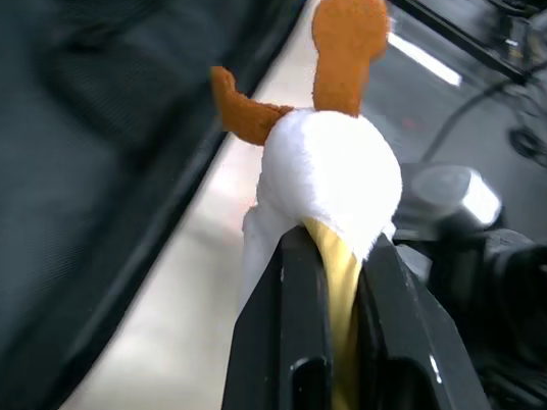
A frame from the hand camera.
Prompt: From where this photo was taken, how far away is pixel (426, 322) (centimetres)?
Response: 6.3 centimetres

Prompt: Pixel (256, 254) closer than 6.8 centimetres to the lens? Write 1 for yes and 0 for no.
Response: 0

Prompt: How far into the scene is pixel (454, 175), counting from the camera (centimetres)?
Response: 41.7 centimetres

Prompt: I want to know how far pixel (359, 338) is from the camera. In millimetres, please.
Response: 65 millimetres

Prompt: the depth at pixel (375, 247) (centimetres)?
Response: 7.3 centimetres

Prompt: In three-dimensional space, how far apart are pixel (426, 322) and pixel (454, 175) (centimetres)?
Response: 39.5 centimetres

